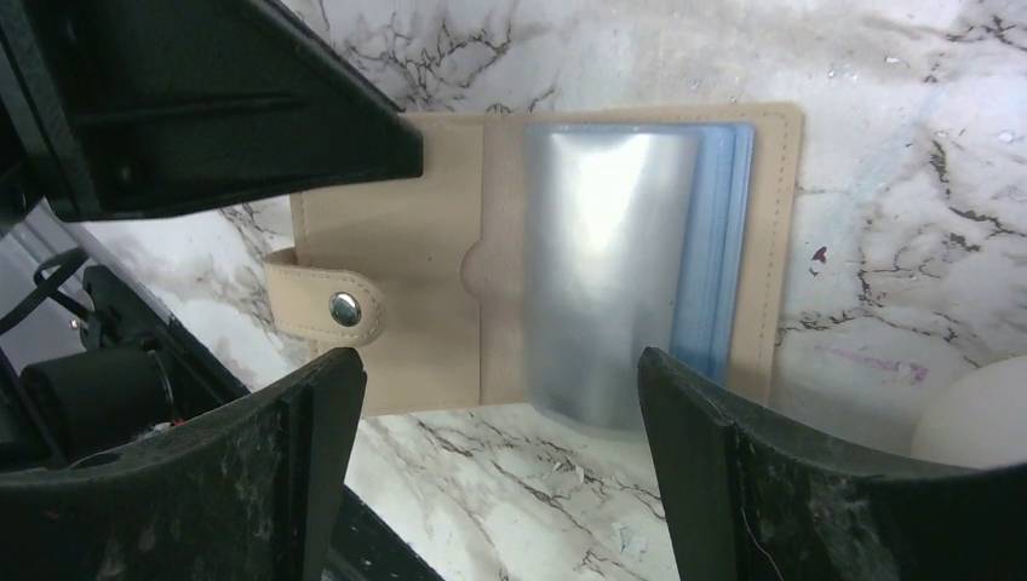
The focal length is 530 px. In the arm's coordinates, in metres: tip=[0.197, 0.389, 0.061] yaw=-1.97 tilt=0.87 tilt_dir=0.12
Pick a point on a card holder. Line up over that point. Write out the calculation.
Card holder: at (412, 242)
Spot straight below the gripper: (544, 339)
Gap right in the picture: about -0.035 m
Gap up in the picture: about 0.032 m
Picture right, in the arm's axes = (cos(yaw), sin(yaw)) = (cos(-1.97), sin(-1.97)) = (-0.389, -0.921)
Picture up, in the arm's axes = (-sin(yaw), cos(yaw)) = (0.921, -0.389)
Move = gap right * picture right + gap up * picture up = -0.035 * (-0.389, -0.921) + 0.032 * (0.921, -0.389) = (0.043, 0.020) m
Goal = tip + move = (0.197, 0.389) + (0.043, 0.020) = (0.240, 0.409) m
Distance to move = sqrt(0.043^2 + 0.020^2) = 0.047 m
Lined up already (within 0.02 m)? 0.047 >= 0.02, so no
